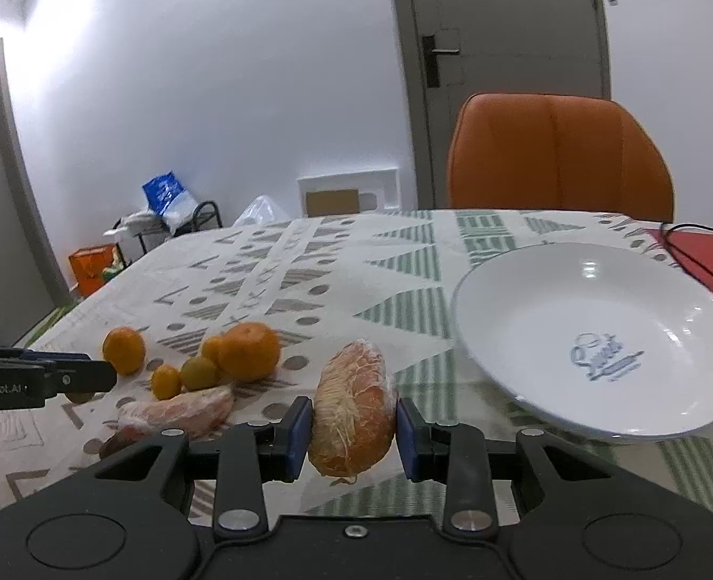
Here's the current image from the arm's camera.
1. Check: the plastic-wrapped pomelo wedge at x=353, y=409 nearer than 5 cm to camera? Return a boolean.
false
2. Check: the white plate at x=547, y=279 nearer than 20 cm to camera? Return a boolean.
false
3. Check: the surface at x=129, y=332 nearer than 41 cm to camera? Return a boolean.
true
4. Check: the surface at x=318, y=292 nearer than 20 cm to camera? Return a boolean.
false
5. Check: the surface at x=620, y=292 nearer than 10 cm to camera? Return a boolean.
false
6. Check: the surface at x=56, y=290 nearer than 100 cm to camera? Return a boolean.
false
